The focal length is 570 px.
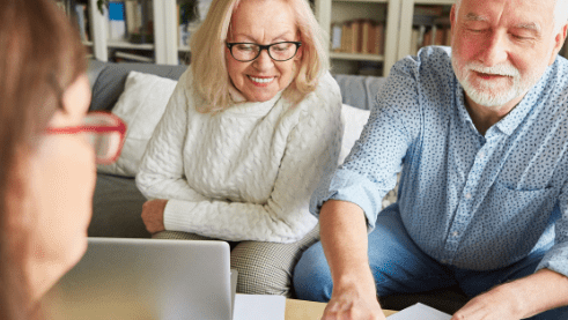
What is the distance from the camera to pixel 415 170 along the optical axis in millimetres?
1398

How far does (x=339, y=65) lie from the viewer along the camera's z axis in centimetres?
375

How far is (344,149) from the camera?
5.96 feet

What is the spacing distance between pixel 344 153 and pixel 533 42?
0.73 metres

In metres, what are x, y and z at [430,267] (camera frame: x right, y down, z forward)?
(0.37, 0.27, 1.48)

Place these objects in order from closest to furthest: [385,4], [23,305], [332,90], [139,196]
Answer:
[23,305] → [332,90] → [139,196] → [385,4]

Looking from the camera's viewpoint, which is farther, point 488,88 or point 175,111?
point 175,111

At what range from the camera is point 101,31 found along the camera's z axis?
3674mm

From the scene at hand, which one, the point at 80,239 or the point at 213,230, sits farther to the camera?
the point at 213,230

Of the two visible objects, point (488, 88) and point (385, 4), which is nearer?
point (488, 88)

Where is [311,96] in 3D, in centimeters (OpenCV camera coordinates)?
(7, -16, 143)

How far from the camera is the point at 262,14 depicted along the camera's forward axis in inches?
53.0

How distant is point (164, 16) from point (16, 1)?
136 inches

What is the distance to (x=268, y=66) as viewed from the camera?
1.38m

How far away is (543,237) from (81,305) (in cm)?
103

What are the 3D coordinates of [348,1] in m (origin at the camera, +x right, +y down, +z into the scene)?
(0.40, -0.99, 3.57)

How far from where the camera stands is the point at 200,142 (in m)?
1.50

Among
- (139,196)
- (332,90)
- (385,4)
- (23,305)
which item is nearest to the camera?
(23,305)

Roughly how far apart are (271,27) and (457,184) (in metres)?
0.57

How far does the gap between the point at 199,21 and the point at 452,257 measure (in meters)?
0.91

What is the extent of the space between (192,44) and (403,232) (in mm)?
741

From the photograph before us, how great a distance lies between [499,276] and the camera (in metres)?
1.41

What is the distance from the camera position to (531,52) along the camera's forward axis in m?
1.18
